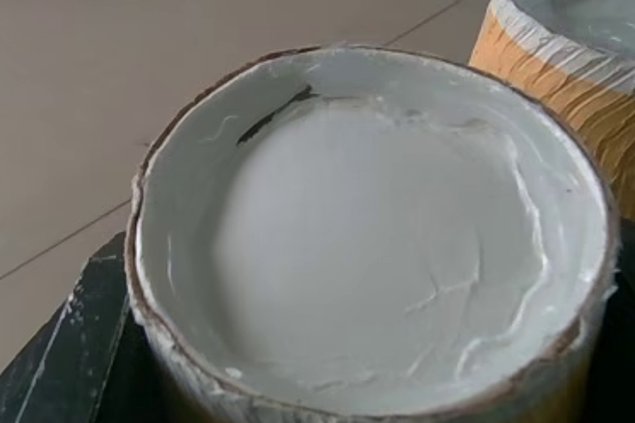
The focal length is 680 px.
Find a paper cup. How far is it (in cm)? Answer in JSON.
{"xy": [371, 236], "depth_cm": 7.5}
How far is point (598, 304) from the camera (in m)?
0.065
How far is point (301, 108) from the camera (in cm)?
8.7
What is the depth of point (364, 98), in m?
0.088
